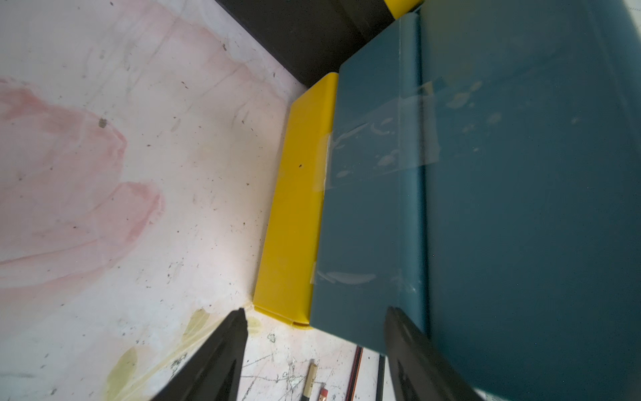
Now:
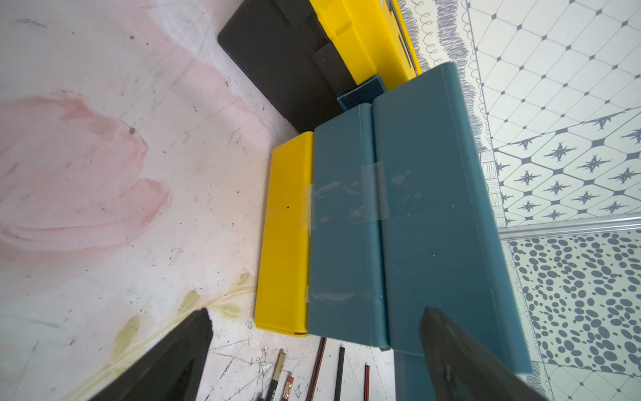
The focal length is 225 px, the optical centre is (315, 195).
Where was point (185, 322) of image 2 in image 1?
on the gripper
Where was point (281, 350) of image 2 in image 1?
[312, 361]
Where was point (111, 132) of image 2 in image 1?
[74, 128]
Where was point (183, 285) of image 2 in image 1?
[187, 305]
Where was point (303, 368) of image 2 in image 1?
[339, 376]
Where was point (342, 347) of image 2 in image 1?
hidden
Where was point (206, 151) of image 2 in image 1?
[203, 137]
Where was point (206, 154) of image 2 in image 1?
[204, 142]
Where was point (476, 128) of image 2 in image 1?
hidden
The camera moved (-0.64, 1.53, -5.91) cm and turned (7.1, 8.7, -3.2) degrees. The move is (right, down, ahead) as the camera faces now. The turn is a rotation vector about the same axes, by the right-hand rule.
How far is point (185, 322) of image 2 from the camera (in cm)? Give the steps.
Same point in image 1: it moves with the camera, so can't triangulate
Estimated depth ≈ 8.4 cm
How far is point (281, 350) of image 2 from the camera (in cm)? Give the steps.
Same point in image 1: (312, 361)
Lens distortion: small, but non-square pixels can throw off triangulation
Estimated depth ≈ 27.0 cm
